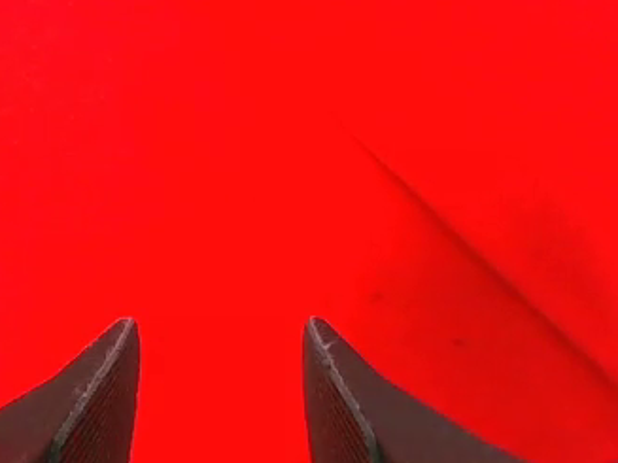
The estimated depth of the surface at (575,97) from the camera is 20.2cm.
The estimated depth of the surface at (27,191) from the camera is 24.1cm.
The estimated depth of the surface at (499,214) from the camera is 20.7cm.
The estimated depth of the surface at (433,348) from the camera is 21.2cm.
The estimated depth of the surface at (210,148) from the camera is 22.6cm.
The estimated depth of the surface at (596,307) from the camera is 20.2cm.
